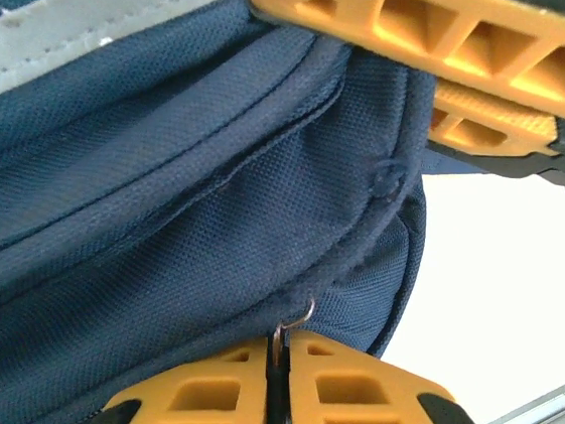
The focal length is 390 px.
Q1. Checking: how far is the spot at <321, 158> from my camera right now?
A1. 3.0 inches

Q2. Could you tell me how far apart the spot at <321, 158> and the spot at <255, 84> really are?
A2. 0.8 inches

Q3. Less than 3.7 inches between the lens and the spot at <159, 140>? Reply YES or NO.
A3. YES

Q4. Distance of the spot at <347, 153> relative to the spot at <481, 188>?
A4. 10.4 inches

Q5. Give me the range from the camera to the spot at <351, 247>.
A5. 3.1 inches

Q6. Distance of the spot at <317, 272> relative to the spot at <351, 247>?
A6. 0.3 inches

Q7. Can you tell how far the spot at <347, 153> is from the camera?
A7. 3.0 inches

